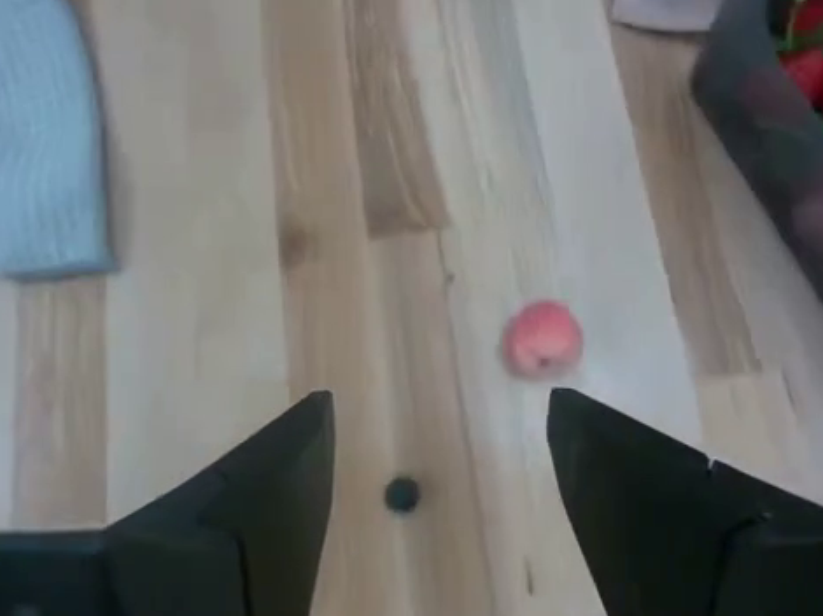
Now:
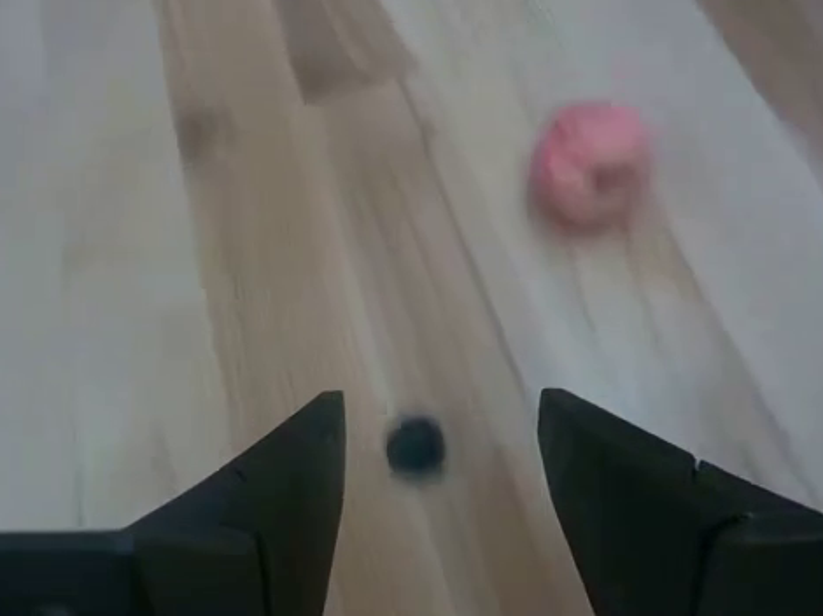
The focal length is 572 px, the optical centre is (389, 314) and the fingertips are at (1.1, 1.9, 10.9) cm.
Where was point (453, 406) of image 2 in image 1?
[430, 469]
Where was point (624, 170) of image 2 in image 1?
[558, 358]
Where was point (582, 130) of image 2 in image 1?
[538, 327]
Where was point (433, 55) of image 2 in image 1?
[464, 220]
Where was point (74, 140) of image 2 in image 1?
[206, 234]
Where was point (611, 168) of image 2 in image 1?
[550, 356]
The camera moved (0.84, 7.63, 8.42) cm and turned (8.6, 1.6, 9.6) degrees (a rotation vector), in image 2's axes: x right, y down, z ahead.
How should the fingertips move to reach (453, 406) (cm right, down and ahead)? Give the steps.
Same point in image 1: (430, 469)
Lens distortion: small
Corrected for the turn = (430, 469) rotated by (-8.6, -1.6, -9.6) degrees = (450, 557)
Parallax in y = 557 - 406 = 151 px
Pixels from centre = 557 - 314 = 243 px
Depth = (focal length * move down - pixels from centre * move ahead) / parallax = (572 * 7.63 - 243 * 8.42) / 151 = (4364.36 - 2046.06) / 151 = 2318.3 / 151 = 15.4 cm
Right of the camera = (x - centre x) * depth / focal length = (453 - 389) * 15.4 / 572 = 1.7 cm
Down from the camera = (y - centre y) * depth / focal length = (406 - 314) * 15.4 / 572 = 2.5 cm
From the fingertips = (right, down, depth) - fingertips = (1.7, 2.5, 15.4) - (1.1, 1.9, 10.9) = (0.6, 0.6, 4.5) cm
Between the fingers? no
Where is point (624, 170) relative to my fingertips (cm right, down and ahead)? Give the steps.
Same point in image 1: (558, 358)
Lens distortion: small
Corrected for the turn = (558, 358) rotated by (-8.6, -1.6, -9.6) degrees = (556, 417)
Parallax in y = 417 - 170 = 247 px
Pixels from centre = 417 - 314 = 103 px
Depth = (focal length * move down - pixels from centre * move ahead) / parallax = (572 * 7.63 - 103 * 8.42) / 247 = (4364.36 - 867.26) / 247 = 3497.1 / 247 = 14.2 cm
Right of the camera = (x - centre x) * depth / focal length = (624 - 389) * 14.2 / 572 = 5.8 cm
Down from the camera = (y - centre y) * depth / focal length = (170 - 314) * 14.2 / 572 = -3.6 cm
From the fingertips = (right, down, depth) - fingertips = (5.8, -3.6, 14.2) - (1.1, 1.9, 10.9) = (4.7, -5.5, 3.3) cm
Between the fingers? no
